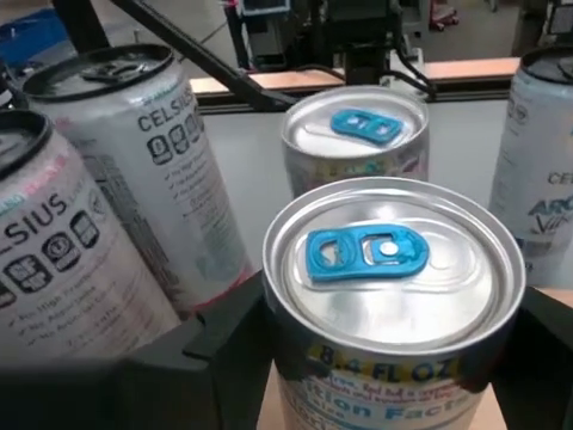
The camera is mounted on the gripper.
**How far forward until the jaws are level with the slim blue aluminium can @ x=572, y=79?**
11.1 centimeters

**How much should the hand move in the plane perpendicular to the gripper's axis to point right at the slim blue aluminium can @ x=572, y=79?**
right by 11.5 centimeters and up by 5.3 centimeters

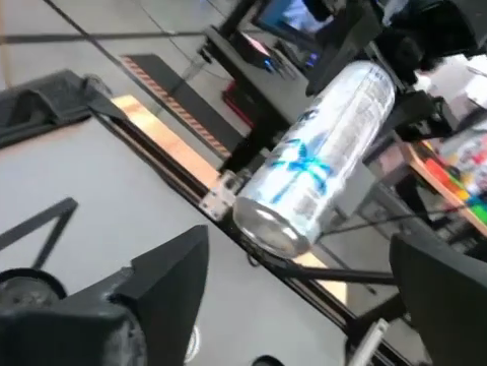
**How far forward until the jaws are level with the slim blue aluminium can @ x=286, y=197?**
6.7 centimeters

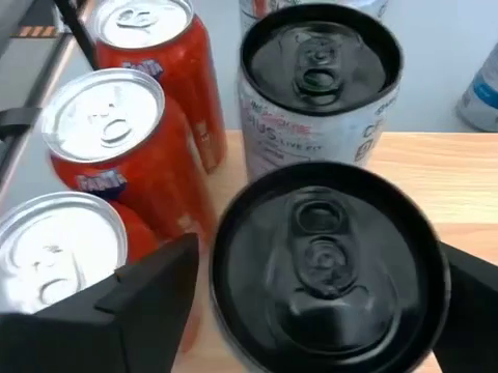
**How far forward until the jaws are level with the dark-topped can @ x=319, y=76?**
2.2 centimeters

